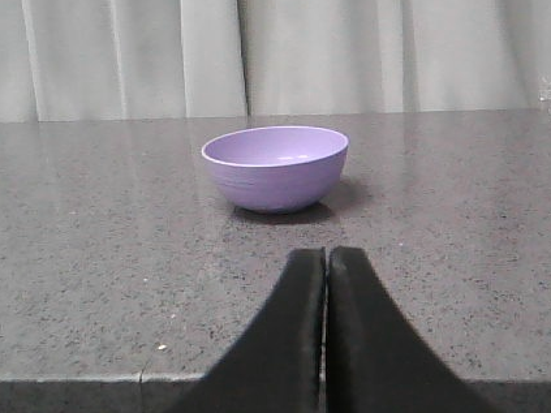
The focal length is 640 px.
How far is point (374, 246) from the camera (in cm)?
50.2
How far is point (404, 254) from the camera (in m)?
0.485
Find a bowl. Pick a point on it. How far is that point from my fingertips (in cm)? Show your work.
Where the fingertips would meet: pixel (327, 294), depth ≈ 12.0 cm
Bowl: pixel (267, 168), depth ≈ 52.3 cm
Ahead = object depth - fingertip depth = 52.3 - 12.0 = 40.3 cm
Right of the fingertips ≈ -4.9 cm
Down from the fingertips ≈ -0.1 cm
Distance = sqrt(ahead^2 + right^2 + down^2) = sqrt(40.3^2 + (-4.9)^2 + (-0.1)^2) = 40.6 cm
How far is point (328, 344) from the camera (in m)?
0.101
